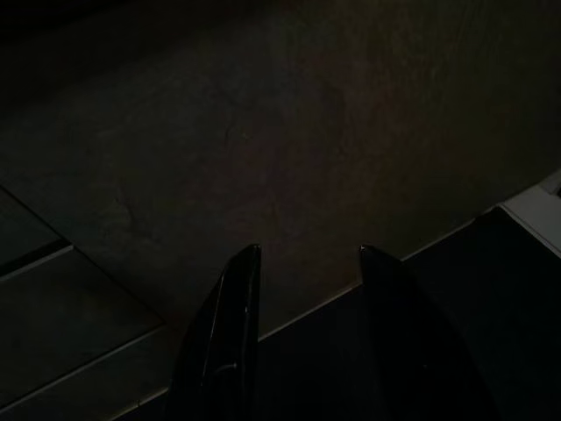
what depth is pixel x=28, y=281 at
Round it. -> 37 cm
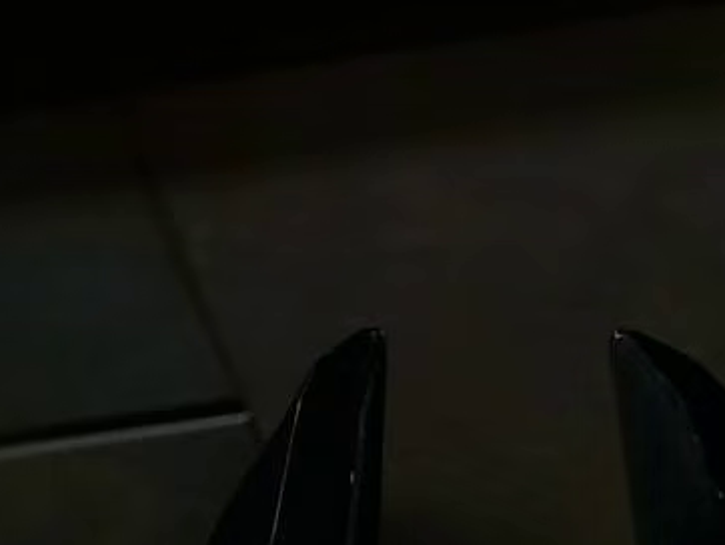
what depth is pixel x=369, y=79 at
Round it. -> 28 cm
